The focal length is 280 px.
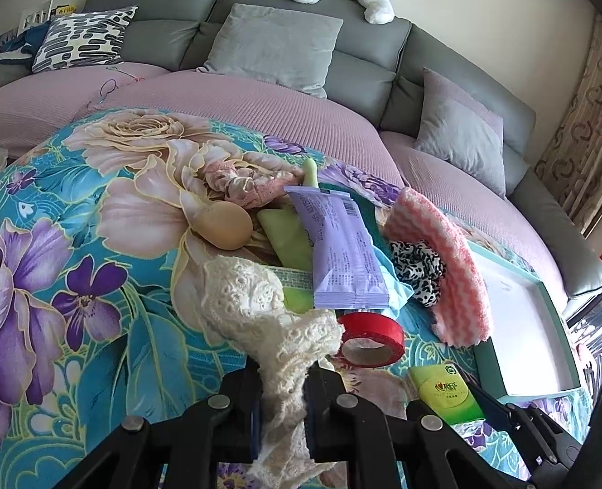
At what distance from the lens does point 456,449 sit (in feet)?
0.164

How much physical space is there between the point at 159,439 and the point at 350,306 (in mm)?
137

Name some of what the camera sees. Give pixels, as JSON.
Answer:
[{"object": "cream lace cloth", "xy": [274, 309]}]

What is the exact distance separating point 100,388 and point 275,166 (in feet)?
1.047

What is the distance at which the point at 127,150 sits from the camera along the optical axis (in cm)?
27.9

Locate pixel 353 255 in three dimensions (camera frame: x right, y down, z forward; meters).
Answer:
(0.034, 0.006, 0.177)

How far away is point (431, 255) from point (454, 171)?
0.640 meters

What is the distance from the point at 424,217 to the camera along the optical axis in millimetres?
264

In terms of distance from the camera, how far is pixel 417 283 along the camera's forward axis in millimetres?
254

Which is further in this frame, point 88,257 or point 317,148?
point 317,148

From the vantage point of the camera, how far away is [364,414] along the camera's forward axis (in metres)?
0.067

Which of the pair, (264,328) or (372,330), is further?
(372,330)

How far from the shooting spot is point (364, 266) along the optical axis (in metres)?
0.181

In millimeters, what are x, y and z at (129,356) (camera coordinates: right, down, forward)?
(-106, 67, 139)

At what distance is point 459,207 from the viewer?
561mm

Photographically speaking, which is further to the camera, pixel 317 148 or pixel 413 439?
pixel 317 148

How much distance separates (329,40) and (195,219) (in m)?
0.889

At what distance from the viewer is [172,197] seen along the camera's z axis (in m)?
0.247
